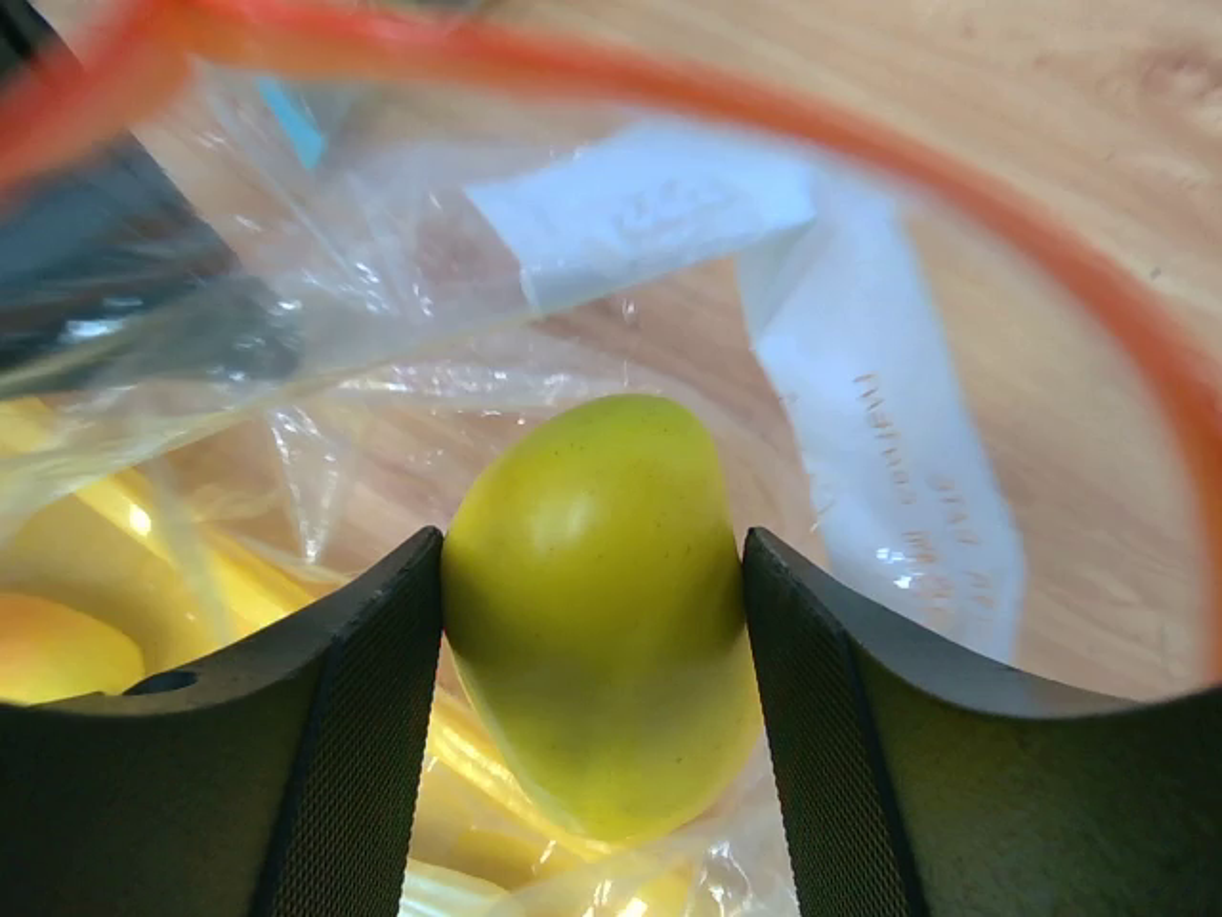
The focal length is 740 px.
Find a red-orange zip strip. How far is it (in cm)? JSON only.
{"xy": [993, 213], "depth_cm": 28.2}
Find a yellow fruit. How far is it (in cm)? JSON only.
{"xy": [602, 612], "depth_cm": 12.0}
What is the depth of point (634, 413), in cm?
13.1
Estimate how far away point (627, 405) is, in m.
0.13
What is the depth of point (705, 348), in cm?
28.5
